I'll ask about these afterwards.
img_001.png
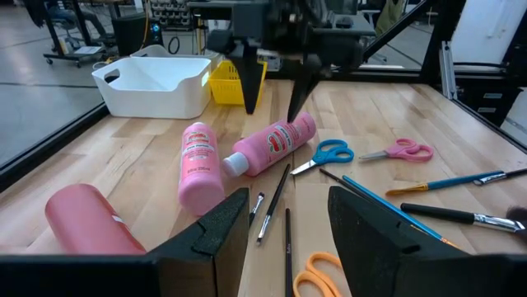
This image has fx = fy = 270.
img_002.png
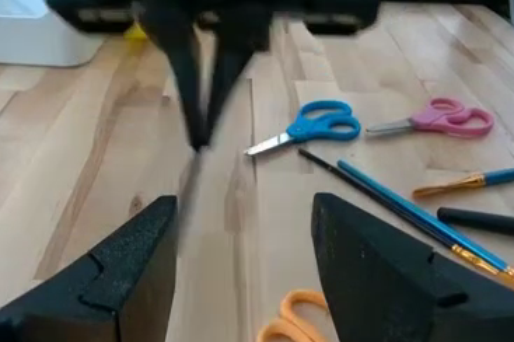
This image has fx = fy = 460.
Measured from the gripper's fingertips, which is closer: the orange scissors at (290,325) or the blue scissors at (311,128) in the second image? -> The orange scissors
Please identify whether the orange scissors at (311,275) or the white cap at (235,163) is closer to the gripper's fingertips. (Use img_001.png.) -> The orange scissors
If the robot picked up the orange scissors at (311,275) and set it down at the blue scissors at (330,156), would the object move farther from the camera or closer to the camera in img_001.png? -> Farther
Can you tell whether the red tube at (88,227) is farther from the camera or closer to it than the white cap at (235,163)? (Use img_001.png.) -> Closer
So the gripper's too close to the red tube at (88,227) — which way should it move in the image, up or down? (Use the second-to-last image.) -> Up
